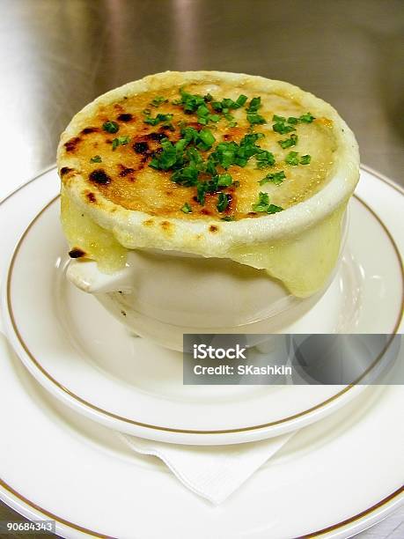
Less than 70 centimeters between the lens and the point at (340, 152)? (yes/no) yes
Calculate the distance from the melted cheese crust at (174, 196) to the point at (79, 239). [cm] 3.6 centimeters
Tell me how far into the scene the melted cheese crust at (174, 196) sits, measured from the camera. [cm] 34.5 centimeters
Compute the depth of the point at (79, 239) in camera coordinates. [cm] 34.1 centimeters
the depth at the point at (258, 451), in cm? 33.6 centimeters
